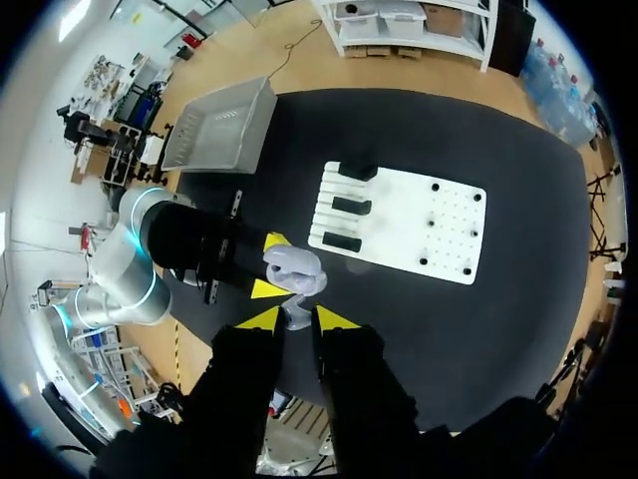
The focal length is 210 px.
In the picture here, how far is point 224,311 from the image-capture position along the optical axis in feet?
1.452

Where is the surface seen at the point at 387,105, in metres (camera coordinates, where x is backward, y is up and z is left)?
(-0.340, 0.253, -0.160)

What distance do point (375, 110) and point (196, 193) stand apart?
48.9 cm

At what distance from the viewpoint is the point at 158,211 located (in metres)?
0.166

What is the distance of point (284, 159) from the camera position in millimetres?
418

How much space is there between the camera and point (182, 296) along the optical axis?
509 millimetres

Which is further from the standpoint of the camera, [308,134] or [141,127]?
[141,127]

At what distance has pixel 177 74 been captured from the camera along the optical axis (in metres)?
2.492

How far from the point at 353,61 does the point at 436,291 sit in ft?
5.528

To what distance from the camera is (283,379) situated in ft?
1.221

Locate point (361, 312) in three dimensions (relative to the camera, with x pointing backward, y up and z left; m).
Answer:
(-0.330, -0.135, -0.093)

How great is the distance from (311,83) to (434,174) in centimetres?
146.8

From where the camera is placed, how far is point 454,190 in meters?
0.278

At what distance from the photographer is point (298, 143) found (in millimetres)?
409

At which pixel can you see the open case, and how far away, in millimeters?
(295, 267), 159 millimeters

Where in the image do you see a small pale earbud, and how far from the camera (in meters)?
(295,310), 0.102 meters

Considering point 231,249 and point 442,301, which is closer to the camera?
point 231,249

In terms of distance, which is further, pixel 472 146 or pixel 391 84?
pixel 391 84

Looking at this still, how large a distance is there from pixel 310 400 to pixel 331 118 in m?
0.594
